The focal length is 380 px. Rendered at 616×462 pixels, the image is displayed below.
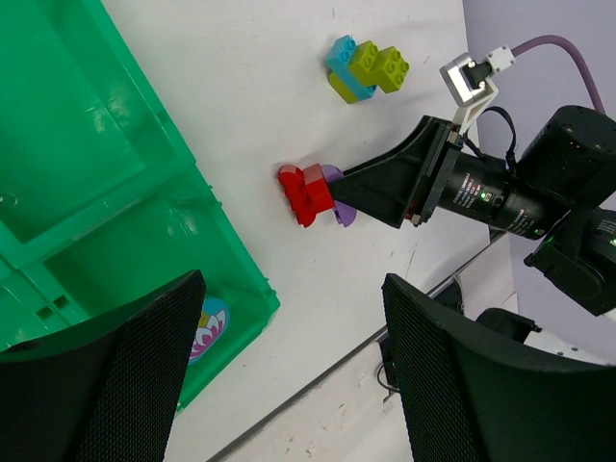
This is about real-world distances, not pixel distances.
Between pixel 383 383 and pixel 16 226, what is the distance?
0.462m

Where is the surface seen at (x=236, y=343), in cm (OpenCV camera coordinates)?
(-6.2, 9.7, 33.1)

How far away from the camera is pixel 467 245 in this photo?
0.647 metres

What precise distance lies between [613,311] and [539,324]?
1.576 ft

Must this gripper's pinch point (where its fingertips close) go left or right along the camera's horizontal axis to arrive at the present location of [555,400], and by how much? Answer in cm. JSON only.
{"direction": "right", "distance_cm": 3.8}

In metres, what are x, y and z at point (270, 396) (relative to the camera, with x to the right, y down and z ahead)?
(-0.039, 0.178, 0.411)

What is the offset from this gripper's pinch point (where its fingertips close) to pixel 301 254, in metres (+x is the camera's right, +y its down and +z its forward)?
(0.000, 0.006, 0.274)

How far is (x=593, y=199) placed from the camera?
29.6cm

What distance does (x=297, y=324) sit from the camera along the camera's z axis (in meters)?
0.428

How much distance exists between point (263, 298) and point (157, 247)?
10.2cm

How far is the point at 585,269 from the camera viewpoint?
0.989ft

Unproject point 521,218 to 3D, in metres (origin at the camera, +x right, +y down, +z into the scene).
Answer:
(0.193, -0.013, 0.336)

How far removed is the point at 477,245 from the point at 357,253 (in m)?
0.309

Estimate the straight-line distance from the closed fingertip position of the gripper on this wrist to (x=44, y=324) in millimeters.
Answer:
161

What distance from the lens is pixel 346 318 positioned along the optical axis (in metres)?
0.476

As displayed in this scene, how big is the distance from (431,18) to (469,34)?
0.126 metres

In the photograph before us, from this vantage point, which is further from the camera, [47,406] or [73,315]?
[73,315]

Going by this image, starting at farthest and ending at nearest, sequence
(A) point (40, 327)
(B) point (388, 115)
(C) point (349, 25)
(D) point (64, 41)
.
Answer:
(B) point (388, 115), (C) point (349, 25), (D) point (64, 41), (A) point (40, 327)

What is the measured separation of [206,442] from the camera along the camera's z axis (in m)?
0.367

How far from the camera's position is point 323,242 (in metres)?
0.443

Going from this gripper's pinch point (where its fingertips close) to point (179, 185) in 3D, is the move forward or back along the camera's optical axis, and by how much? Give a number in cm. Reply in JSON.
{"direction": "forward", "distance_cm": 12.8}

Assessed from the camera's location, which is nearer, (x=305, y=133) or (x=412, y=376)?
(x=412, y=376)

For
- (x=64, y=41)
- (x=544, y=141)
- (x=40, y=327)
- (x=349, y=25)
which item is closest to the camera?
(x=40, y=327)

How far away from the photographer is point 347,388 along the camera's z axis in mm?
482

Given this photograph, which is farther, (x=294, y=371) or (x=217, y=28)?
(x=294, y=371)

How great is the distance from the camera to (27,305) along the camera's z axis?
0.207 m

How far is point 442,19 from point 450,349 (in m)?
0.608
